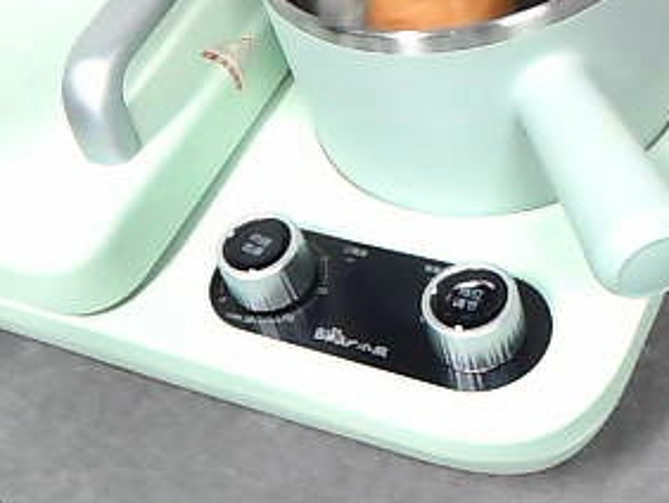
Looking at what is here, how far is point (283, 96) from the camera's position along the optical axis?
47.4cm

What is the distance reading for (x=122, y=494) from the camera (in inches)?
16.83

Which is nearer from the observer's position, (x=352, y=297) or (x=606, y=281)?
(x=606, y=281)

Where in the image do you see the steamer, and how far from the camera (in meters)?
[492,74], 0.349 meters

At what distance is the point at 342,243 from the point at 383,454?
3.29 inches

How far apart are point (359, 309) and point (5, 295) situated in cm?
14.6

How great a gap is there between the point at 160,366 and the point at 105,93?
104 millimetres

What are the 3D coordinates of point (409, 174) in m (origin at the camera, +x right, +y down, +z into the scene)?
(0.027, -0.028, 0.396)

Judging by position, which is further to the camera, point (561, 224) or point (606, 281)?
point (561, 224)

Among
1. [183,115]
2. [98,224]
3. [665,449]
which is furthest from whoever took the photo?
[183,115]

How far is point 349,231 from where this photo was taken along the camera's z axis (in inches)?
16.41

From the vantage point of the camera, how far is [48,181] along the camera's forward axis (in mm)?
424

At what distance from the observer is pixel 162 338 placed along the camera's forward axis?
1.325 feet

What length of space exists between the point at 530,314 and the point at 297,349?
0.08 m

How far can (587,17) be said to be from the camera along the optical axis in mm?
343

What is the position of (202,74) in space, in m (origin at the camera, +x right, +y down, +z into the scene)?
(-0.053, -0.071, 0.446)

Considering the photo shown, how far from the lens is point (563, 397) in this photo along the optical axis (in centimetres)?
34.5

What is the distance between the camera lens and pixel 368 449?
1.354 feet
